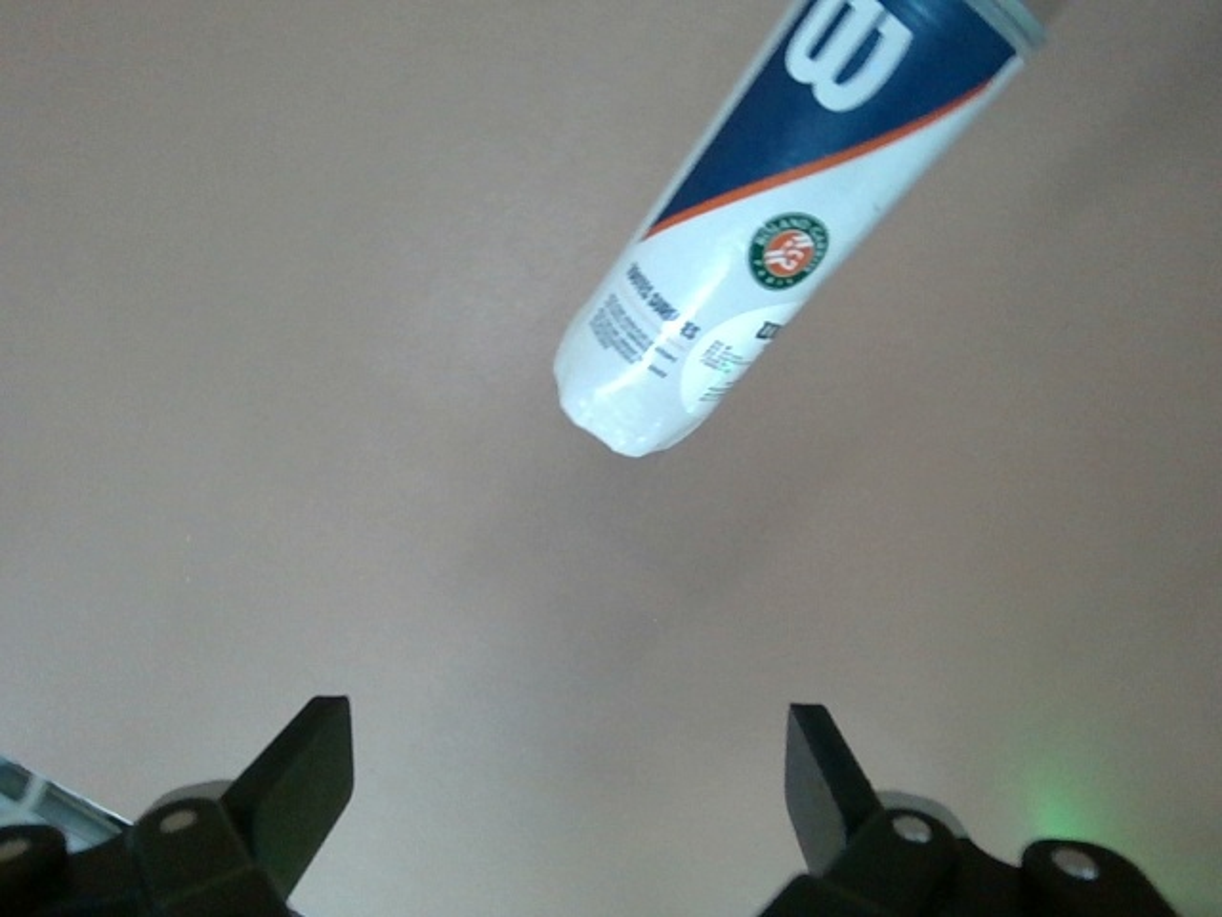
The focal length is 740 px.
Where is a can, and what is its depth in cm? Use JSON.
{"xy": [860, 90], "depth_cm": 22.8}
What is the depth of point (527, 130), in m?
0.330
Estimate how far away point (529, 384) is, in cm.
40.2
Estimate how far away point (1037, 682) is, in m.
0.437
